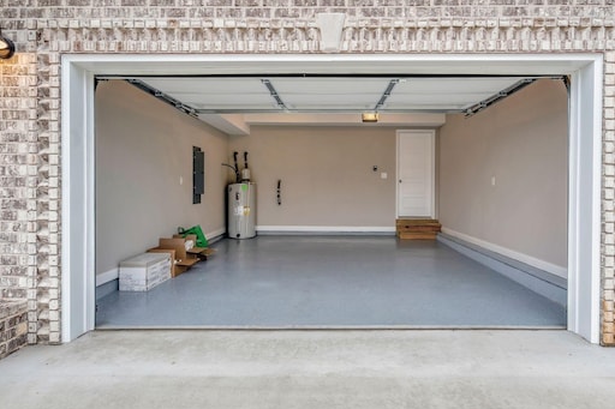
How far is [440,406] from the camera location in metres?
2.03

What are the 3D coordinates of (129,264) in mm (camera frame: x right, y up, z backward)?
(-2046, -688, -4547)

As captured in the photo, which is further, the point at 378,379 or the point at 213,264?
the point at 213,264

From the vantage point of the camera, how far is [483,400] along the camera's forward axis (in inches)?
81.3

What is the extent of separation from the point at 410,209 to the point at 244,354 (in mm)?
7006

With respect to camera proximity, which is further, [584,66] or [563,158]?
[563,158]

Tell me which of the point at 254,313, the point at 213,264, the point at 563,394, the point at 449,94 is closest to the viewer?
the point at 563,394

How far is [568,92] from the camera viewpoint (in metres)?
2.96

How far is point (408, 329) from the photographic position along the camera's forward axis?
3.09m

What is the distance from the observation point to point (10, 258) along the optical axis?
298cm

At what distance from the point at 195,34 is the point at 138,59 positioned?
1.54 feet

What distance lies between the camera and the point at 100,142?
422cm

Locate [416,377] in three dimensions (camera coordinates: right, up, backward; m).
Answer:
(0.68, -1.07, -2.33)

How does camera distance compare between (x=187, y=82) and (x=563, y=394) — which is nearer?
(x=563, y=394)

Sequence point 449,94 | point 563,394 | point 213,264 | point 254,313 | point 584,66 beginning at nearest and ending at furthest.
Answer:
point 563,394 → point 584,66 → point 254,313 → point 449,94 → point 213,264

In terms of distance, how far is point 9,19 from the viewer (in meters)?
2.91

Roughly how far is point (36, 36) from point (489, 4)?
3.37 meters

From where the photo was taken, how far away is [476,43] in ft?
8.77

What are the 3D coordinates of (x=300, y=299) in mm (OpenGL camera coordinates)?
(-58, -1001, -4032)

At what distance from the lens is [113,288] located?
4485mm

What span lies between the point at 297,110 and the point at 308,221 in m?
4.24

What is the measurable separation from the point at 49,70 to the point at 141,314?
86.2 inches

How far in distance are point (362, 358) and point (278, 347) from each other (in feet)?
2.07
